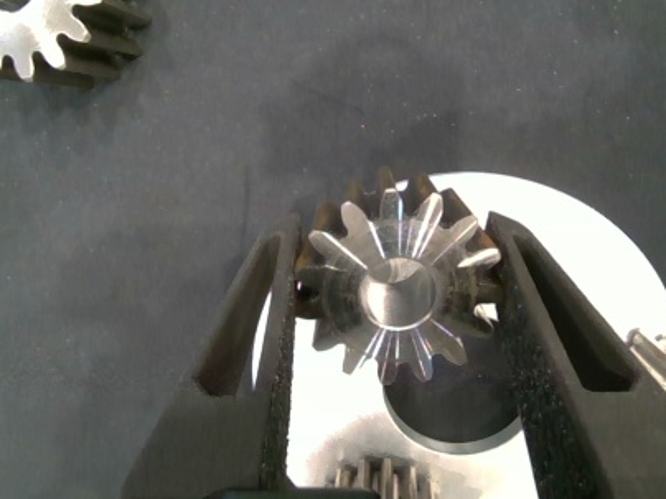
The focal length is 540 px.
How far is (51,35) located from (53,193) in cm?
6.4

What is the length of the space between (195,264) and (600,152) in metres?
0.133

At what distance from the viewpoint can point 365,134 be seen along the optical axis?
0.540ft

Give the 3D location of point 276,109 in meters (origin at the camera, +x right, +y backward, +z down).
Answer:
(-0.018, -0.166, -0.043)

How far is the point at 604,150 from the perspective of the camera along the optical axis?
0.158 meters

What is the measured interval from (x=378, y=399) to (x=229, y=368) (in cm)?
10.2

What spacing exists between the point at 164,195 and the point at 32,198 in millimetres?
47

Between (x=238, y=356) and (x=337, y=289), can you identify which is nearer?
(x=238, y=356)

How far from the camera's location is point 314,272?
0.109 m

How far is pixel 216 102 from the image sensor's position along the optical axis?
0.168m

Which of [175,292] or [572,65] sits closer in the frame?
[572,65]

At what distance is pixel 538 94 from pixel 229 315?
11.6 centimetres

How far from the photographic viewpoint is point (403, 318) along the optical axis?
10.8cm

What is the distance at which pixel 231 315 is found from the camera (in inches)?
3.63

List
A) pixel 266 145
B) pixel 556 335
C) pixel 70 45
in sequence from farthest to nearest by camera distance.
1. pixel 266 145
2. pixel 70 45
3. pixel 556 335

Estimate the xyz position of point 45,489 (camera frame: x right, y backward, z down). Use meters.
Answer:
(-0.113, -0.210, 0.095)

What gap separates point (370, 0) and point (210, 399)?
126 mm

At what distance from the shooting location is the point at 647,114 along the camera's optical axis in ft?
0.505

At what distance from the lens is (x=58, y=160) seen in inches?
7.01

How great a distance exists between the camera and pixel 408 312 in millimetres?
107

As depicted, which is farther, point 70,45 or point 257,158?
point 257,158

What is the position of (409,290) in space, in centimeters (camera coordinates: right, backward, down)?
(1.5, -10.6, 0.8)

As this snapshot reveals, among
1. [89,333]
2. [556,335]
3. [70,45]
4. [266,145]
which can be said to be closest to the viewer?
[556,335]
